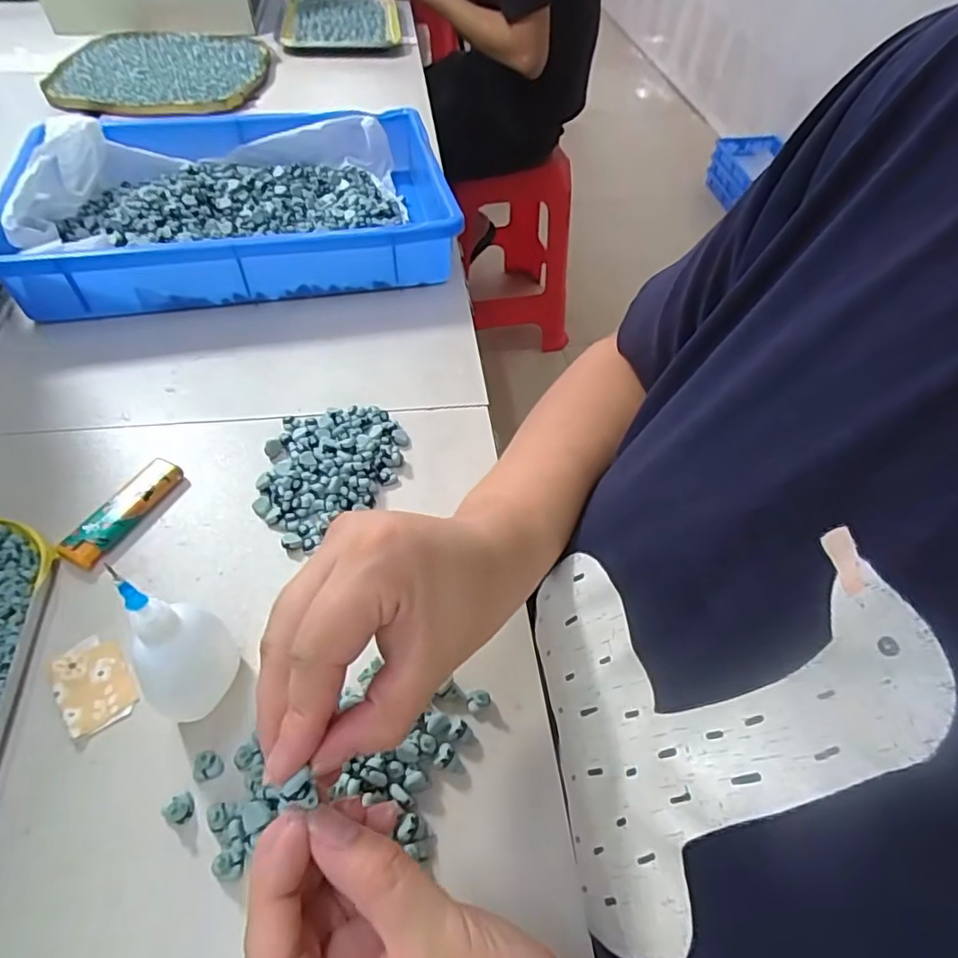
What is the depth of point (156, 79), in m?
0.77
